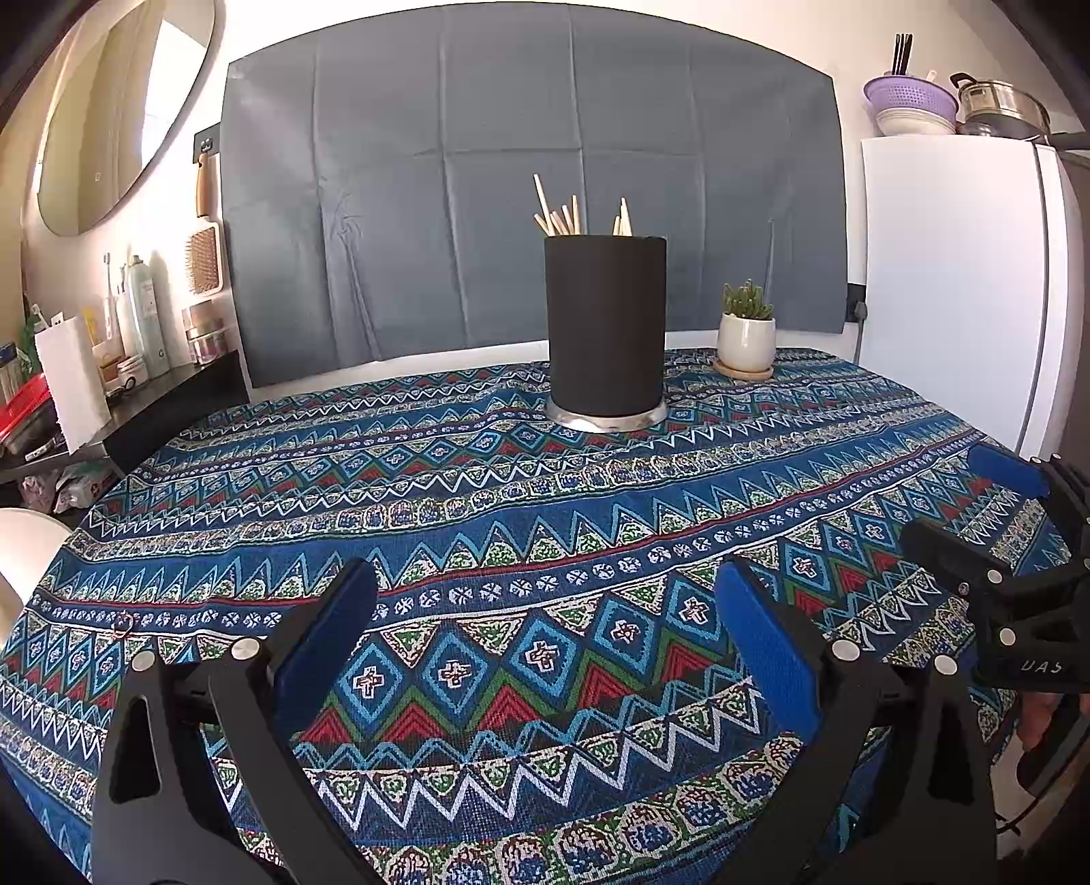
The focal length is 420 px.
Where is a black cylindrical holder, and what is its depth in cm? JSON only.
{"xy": [605, 329], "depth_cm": 32.4}
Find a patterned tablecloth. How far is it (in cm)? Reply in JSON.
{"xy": [477, 518], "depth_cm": 24.9}
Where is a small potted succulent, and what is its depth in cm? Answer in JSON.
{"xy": [746, 334], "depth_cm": 45.4}
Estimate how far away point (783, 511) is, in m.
0.234
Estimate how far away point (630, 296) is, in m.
0.314
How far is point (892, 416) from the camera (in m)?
0.357
